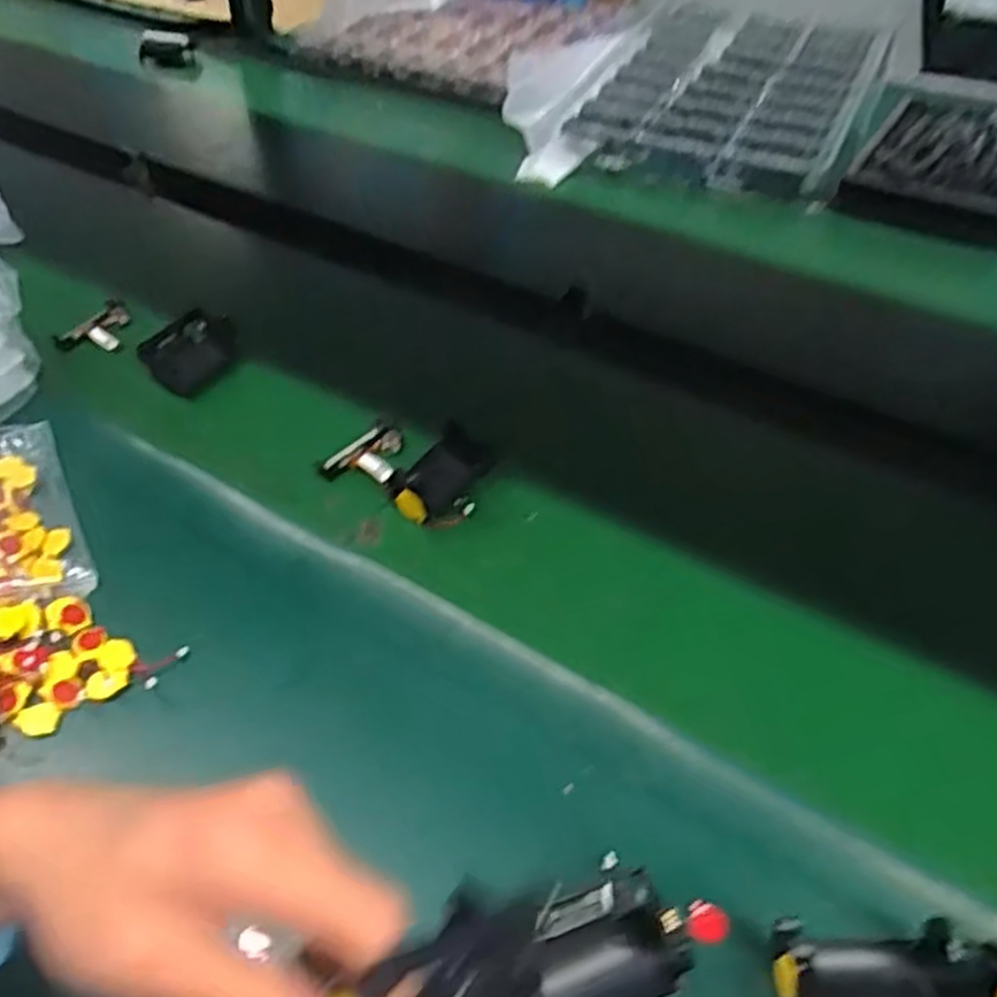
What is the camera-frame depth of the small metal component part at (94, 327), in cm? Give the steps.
Opposite edges: (58, 348), (124, 304)
True size across the line of sight: about 7.0 cm
Size in the image = sqrt((124 - 58)^2 + (348 - 304)^2) = 79 px
Focal length: about 830 px
Distance from the camera = focal length * true size / size in the image = 830 * 7.0 / 79 = 73.5 cm
